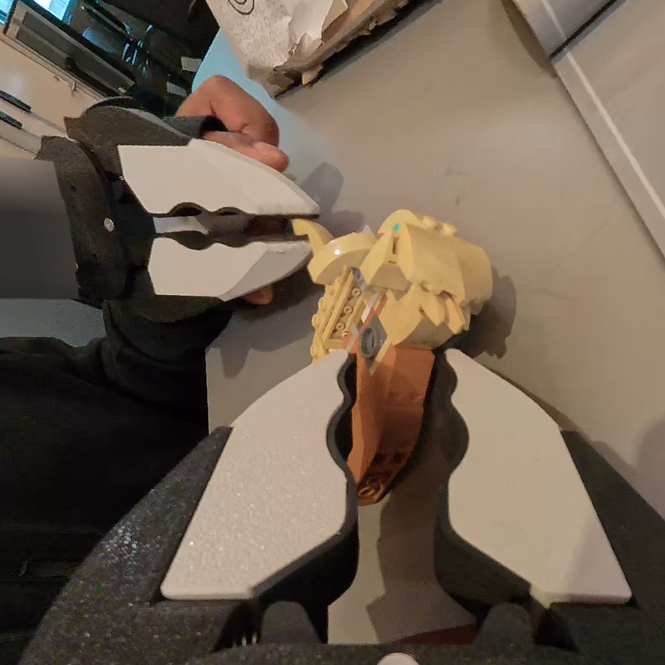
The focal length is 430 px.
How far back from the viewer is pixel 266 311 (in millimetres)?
305

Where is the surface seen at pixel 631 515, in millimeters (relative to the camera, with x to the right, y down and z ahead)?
(52, 32, 64)

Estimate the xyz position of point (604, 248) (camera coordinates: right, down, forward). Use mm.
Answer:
(88, -27, 131)

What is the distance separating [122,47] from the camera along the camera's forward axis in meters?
3.770

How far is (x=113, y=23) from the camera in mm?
2407

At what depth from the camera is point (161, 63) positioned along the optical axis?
391.5cm

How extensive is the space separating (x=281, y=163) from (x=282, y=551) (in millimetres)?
178

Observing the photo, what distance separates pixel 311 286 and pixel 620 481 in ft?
0.701

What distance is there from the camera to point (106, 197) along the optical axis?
22.0 centimetres

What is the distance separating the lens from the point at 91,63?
163.9 centimetres

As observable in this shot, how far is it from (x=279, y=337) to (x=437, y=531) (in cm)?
21.8

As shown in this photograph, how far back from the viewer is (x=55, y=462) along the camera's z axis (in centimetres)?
31.3

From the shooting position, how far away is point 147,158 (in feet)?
0.670

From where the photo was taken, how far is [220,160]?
0.186 m

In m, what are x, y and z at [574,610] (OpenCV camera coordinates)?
(0.035, 0.040, 0.052)
